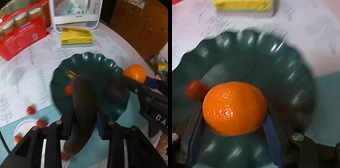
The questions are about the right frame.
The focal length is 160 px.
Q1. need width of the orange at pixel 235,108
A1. 43 millimetres.

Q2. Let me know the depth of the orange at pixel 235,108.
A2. 93 millimetres.

